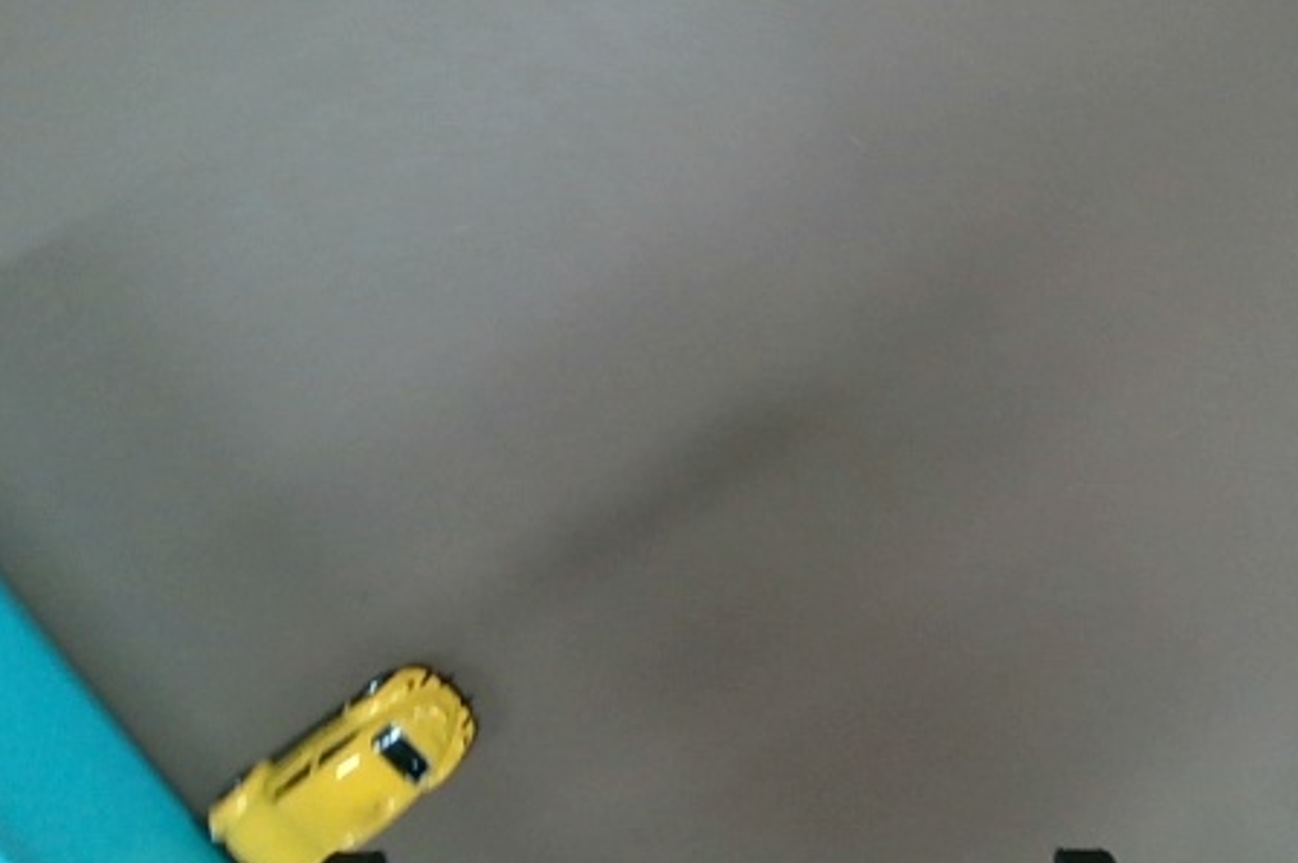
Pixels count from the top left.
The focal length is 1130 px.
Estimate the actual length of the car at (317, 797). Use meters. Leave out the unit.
0.109
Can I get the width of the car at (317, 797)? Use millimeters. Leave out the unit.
48
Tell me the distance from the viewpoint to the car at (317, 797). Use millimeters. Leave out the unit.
424
